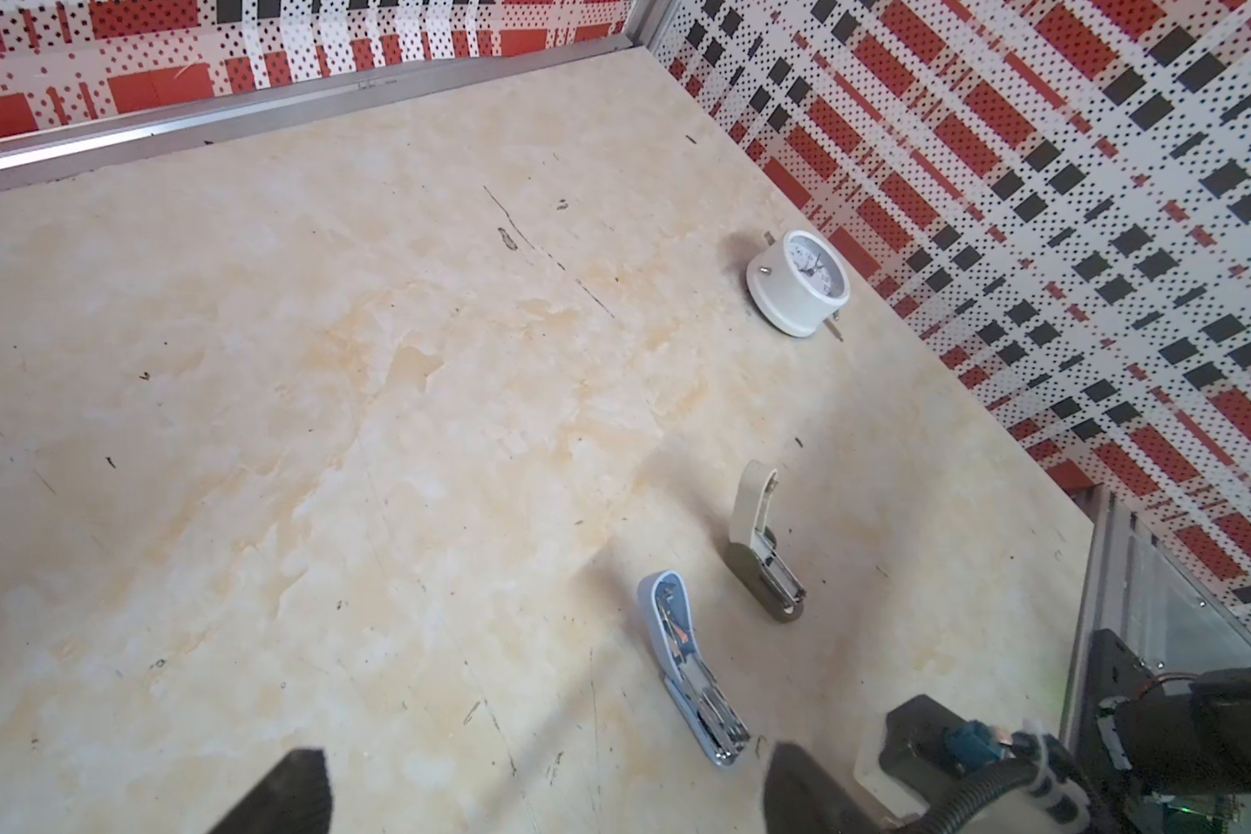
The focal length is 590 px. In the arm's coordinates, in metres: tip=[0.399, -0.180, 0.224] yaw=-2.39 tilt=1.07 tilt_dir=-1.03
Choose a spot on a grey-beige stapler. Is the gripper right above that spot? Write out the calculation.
Grey-beige stapler: pixel (760, 545)
Where the gripper would land: (374, 828)
Error right in the picture ≈ 0.231 m
Error up in the picture ≈ 0.150 m
Picture right, in the arm's axes = (cos(yaw), sin(yaw)) = (cos(-2.39), sin(-2.39)) = (-0.731, -0.683)
Picture up, in the arm's axes = (-sin(yaw), cos(yaw)) = (0.683, -0.731)
Move = error right × picture right + error up × picture up = 0.231 × (-0.731, -0.683) + 0.150 × (0.683, -0.731) = (-0.066, -0.267) m
New position = tip + move = (0.399, -0.180) + (-0.066, -0.267) = (0.333, -0.447) m
Length of the move = √((-0.066)² + (-0.267)²) = 0.275 m
Lined up (within 0.02 m)? 0.275 ≥ 0.02, so no
